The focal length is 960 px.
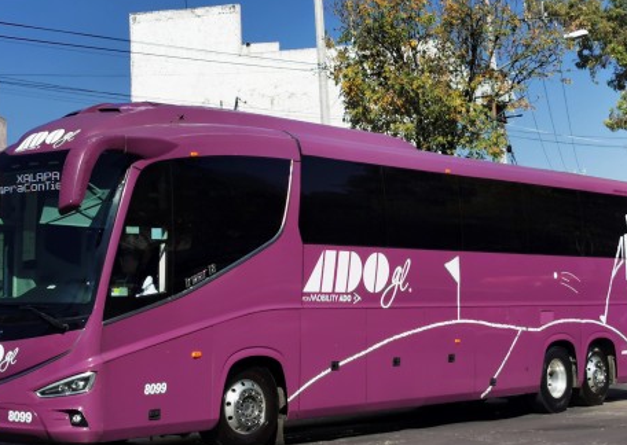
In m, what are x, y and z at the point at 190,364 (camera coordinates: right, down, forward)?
(-1.26, 1.46, 9.77)

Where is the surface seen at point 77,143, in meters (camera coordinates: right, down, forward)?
(-2.35, -0.79, 9.44)

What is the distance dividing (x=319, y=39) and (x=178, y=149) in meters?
10.8

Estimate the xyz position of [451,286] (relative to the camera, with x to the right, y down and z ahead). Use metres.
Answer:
(1.91, 0.89, 13.41)

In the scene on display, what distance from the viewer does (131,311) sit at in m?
9.26

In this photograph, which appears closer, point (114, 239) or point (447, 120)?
point (114, 239)

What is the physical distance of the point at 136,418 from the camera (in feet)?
30.2

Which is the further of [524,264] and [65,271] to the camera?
[524,264]

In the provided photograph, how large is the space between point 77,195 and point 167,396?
2.64 metres

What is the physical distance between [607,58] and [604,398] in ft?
67.2

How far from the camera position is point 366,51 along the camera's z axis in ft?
69.2

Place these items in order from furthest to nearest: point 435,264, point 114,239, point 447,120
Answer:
point 447,120 → point 435,264 → point 114,239

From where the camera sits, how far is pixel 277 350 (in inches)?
426

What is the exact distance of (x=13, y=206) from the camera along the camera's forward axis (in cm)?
970

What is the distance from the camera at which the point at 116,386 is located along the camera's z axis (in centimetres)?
903

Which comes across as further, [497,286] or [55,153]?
[497,286]

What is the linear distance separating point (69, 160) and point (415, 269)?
19.9 feet

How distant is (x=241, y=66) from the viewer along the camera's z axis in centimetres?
4033

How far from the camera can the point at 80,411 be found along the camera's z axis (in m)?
8.78

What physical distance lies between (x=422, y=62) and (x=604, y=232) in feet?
20.4

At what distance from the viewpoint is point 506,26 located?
2156 cm

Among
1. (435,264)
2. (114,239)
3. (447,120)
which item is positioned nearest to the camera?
(114,239)

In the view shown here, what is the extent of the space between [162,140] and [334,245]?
2.89 metres
